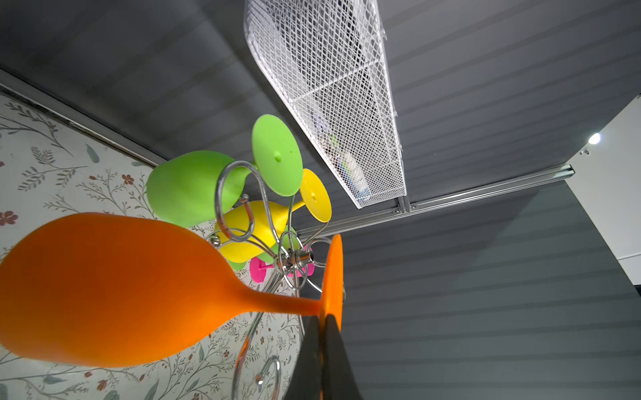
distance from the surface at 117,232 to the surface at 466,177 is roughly eighty-two centimetres
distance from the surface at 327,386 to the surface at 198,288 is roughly nine centimetres
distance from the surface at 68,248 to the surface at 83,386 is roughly thirty-three centimetres
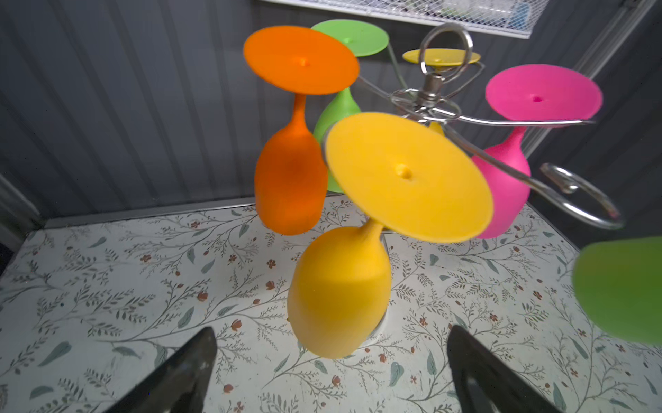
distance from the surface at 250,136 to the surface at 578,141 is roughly eighty-one centimetres
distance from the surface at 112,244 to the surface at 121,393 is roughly twenty-four centimetres
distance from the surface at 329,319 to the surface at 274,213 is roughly eleven centimetres
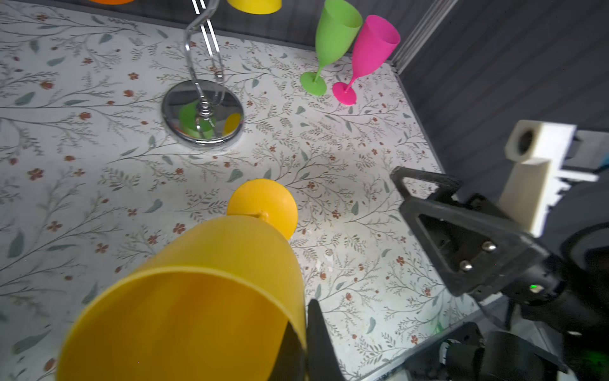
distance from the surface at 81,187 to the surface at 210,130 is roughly twenty centimetres
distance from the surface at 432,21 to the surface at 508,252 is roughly seventy-seven centimetres
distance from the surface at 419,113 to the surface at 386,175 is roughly thirty-six centimetres
